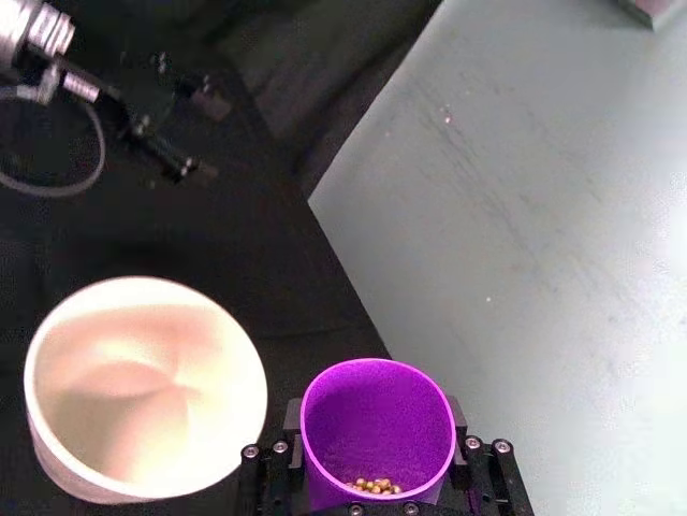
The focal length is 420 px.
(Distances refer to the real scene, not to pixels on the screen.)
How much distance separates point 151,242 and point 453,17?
0.727 metres

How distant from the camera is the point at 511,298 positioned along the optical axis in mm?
717

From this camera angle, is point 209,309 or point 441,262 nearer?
point 209,309

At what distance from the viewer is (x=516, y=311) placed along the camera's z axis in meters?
0.709

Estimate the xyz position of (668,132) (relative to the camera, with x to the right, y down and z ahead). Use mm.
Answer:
(456, -176, 586)

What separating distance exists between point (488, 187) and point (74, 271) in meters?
0.645

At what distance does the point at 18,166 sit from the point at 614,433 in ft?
2.613

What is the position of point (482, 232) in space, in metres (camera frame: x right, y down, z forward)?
(0.250, -0.046, 0.755)

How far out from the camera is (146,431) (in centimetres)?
28.1

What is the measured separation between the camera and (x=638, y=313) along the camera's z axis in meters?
0.598

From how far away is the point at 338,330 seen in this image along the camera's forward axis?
0.488 m

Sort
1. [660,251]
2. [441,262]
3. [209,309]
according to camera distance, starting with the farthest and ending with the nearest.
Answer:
1. [441,262]
2. [660,251]
3. [209,309]

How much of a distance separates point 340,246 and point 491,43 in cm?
50.5

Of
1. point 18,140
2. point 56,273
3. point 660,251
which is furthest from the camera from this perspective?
point 660,251

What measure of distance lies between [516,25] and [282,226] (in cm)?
55.9

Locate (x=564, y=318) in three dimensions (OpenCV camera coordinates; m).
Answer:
(0.349, 0.095, 0.662)

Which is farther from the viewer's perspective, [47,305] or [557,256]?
[557,256]

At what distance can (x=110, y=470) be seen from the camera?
253 mm

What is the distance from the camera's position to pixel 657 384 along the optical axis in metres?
0.580

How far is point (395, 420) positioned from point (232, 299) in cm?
29.6

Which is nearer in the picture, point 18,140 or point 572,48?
point 18,140

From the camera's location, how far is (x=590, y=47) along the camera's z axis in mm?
655

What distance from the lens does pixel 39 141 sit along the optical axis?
0.393 metres
